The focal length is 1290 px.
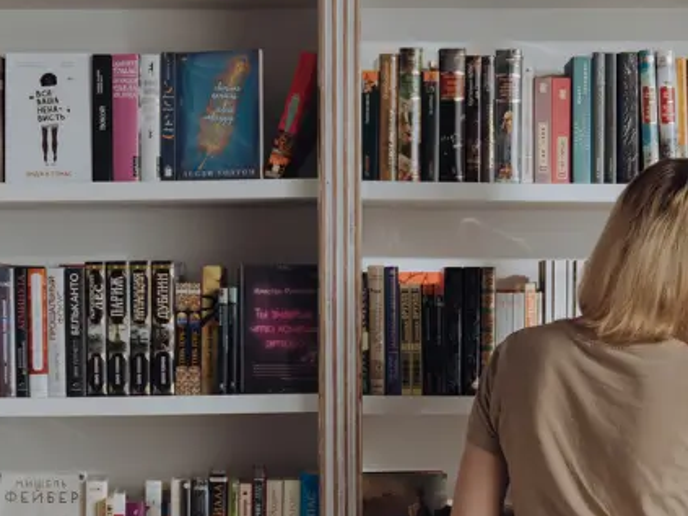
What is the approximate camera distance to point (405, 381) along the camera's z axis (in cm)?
235

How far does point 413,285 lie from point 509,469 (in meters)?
0.51

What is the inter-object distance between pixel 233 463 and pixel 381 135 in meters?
0.74

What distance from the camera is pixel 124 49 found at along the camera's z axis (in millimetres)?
2585

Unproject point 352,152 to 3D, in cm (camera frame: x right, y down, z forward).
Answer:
(1, -19, 230)

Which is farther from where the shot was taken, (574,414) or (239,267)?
(239,267)

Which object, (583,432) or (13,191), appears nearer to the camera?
(583,432)

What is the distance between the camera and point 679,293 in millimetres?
1882

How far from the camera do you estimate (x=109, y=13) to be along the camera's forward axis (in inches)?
102

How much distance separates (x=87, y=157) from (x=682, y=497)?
121 centimetres

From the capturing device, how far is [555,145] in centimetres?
239

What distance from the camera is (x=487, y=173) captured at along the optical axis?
2.36 meters

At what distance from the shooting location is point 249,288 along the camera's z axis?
7.72 feet

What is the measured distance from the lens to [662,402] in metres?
1.84

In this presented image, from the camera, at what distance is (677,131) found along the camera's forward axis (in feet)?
7.78

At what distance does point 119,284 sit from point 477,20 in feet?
2.94

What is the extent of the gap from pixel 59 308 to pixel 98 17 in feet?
2.04

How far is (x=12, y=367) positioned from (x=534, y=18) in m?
1.23

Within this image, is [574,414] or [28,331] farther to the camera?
[28,331]

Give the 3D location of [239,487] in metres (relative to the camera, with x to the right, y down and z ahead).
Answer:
(-0.19, 0.42, 2.35)

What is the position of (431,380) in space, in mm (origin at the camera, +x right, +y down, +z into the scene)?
(160, 222, 2350)
